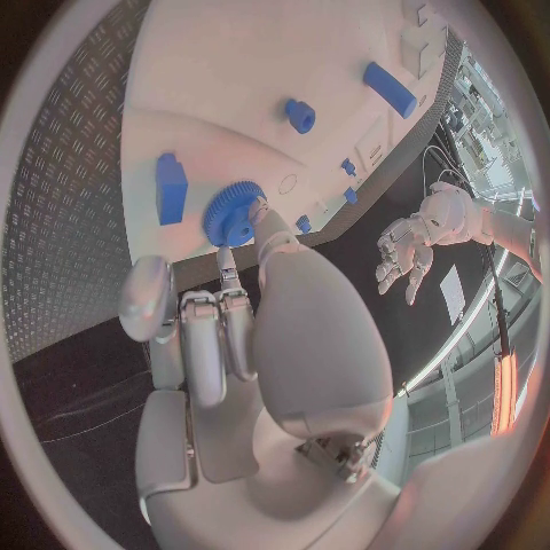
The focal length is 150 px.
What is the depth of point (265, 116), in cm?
6.6
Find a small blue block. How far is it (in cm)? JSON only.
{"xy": [171, 178], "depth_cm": 5.6}
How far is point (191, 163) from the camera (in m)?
0.076
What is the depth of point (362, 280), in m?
0.877
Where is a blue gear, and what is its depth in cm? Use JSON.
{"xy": [226, 222], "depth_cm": 11.7}
